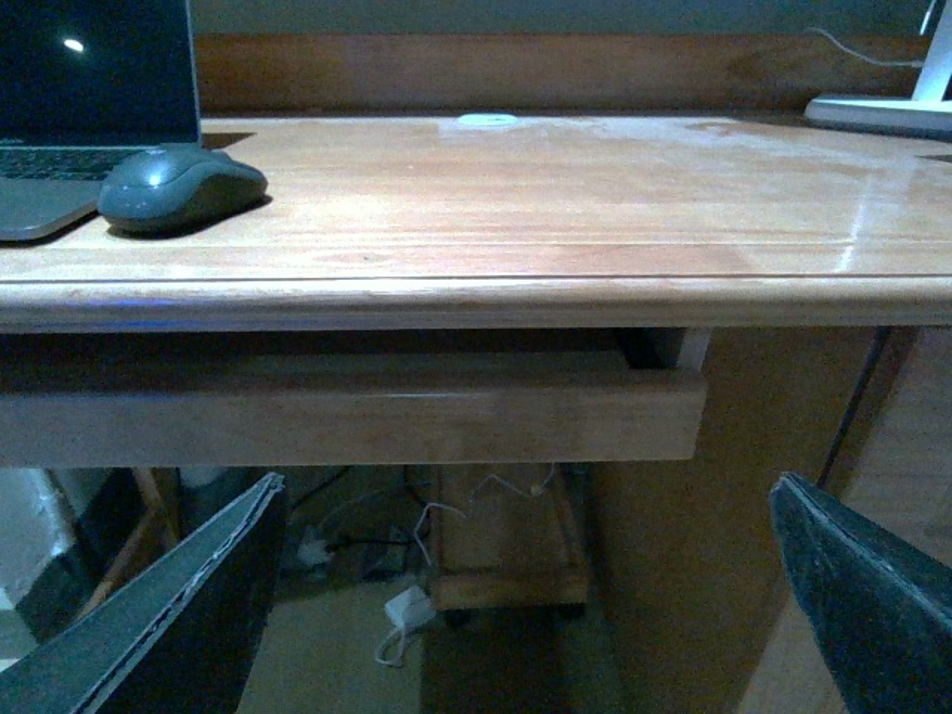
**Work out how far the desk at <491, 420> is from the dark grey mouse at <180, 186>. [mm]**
206

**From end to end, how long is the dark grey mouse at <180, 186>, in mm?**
92

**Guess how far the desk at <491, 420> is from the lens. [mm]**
309

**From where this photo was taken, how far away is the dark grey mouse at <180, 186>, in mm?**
312

